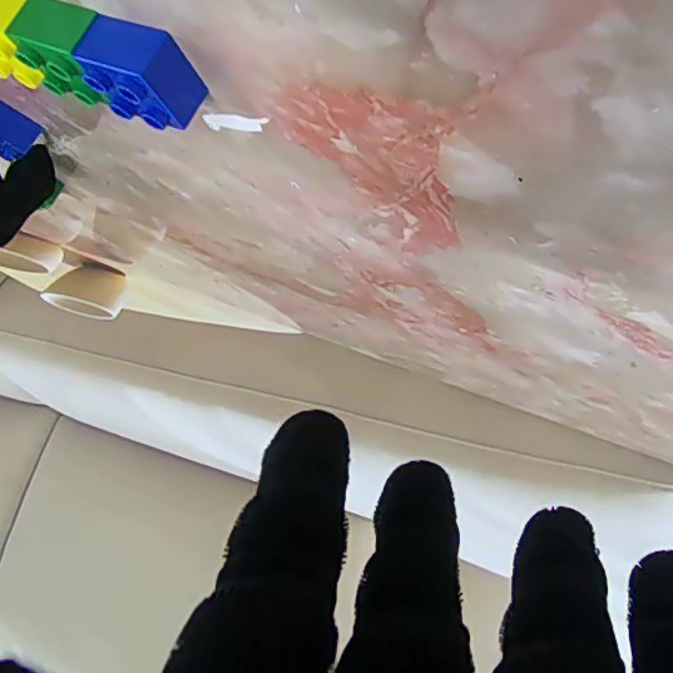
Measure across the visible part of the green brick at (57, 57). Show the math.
Physical span ≈ 3.3 cm
Edges: (48, 88), (73, 6)
Span in pixels = √((73 - 48)² + (88 - 6)²) = 86 px
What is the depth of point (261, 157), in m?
0.288
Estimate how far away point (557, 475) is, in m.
0.510
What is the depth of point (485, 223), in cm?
25.7
